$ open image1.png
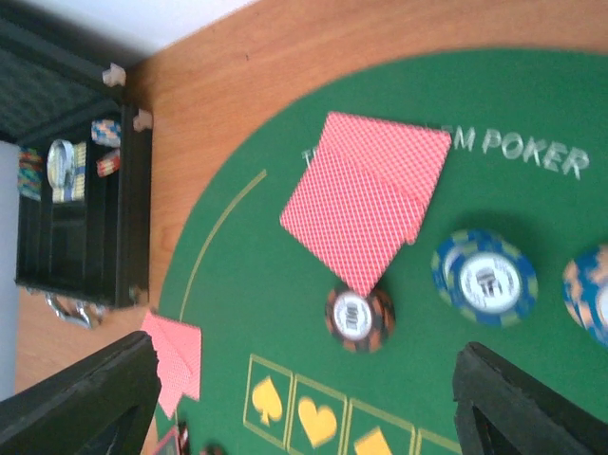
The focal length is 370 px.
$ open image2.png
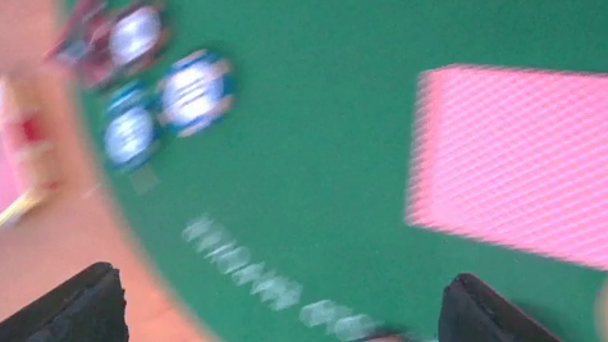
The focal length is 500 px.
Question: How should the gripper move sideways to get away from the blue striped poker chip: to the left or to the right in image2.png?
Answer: Right

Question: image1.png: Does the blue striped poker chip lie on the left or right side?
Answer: Right

